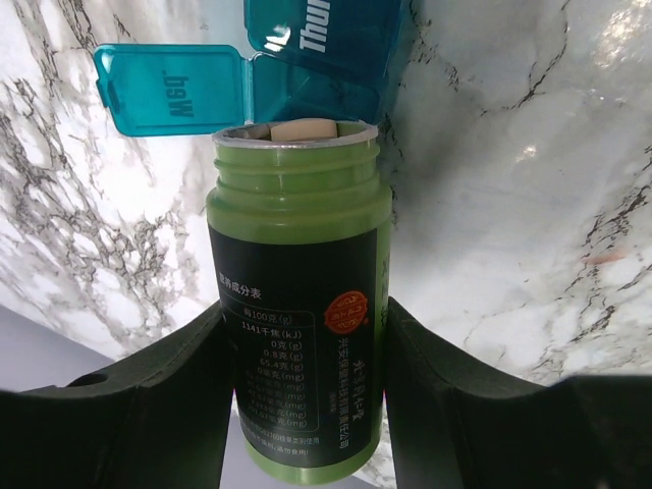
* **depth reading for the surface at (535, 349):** 7.6 inches.
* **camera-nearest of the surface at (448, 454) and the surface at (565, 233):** The surface at (448, 454).
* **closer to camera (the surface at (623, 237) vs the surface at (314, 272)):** The surface at (314, 272).
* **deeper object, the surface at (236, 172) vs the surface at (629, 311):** The surface at (629, 311).
